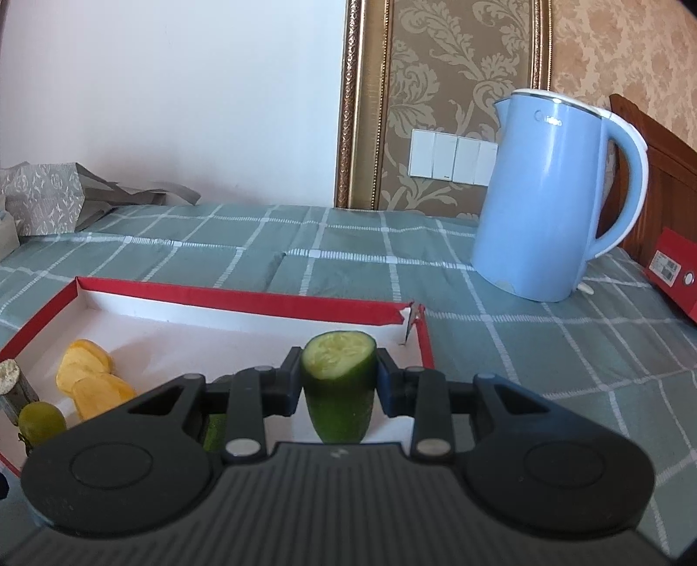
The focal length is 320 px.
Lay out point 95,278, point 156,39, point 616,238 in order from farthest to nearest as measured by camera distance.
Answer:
point 156,39, point 616,238, point 95,278

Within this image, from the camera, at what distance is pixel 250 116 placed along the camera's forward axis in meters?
0.611

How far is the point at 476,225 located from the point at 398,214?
13.7 centimetres

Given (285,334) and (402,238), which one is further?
(402,238)

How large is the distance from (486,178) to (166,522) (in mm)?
661

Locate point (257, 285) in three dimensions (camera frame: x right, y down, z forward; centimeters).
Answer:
(-8.0, 1.0, 31.7)

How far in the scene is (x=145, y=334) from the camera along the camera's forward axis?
23.2 centimetres

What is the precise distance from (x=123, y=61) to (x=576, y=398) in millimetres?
1003

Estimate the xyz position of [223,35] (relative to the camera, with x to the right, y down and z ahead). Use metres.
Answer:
(-0.245, -0.515, 0.522)

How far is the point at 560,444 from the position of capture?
0.048 metres

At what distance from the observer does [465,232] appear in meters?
0.479

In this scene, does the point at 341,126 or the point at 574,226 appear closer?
the point at 574,226

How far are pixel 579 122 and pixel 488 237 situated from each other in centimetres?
17.7

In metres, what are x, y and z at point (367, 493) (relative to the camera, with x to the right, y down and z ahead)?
(0.005, 0.036, 0.045)

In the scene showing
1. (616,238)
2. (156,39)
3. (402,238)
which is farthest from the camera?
(156,39)

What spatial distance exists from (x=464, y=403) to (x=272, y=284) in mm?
259

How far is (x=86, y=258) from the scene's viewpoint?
34.2cm

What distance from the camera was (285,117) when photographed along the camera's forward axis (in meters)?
0.614

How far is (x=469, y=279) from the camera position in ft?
1.168

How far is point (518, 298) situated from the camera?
0.324 metres

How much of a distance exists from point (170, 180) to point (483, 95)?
702mm

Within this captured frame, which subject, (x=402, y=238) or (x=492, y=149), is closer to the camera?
(x=402, y=238)

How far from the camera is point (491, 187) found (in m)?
0.350
